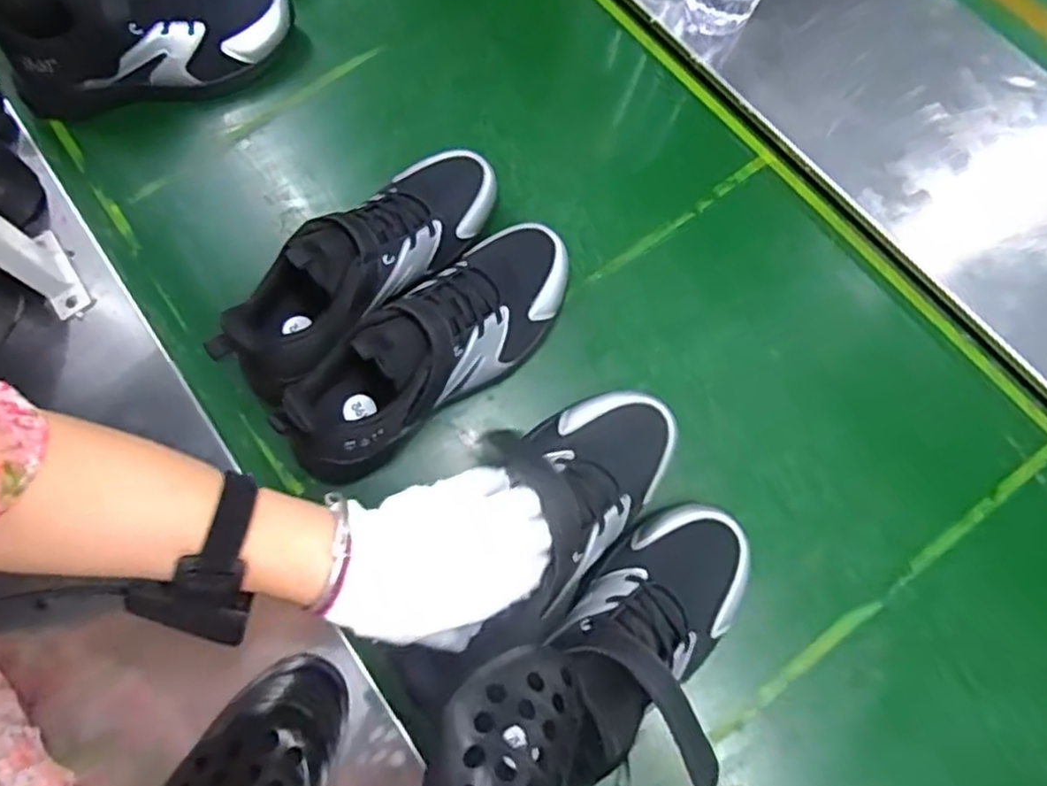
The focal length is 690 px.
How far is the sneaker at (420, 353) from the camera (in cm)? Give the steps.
Edge pixels: (291, 451), (567, 252)
Real size parallel to the image plane ≈ 28.2 cm
Size in the image = √((567 - 291)² + (451 - 252)²) = 340 px
Depth = focal length · real size / size in the image = 690 · 28.2 / 340 = 57.2 cm
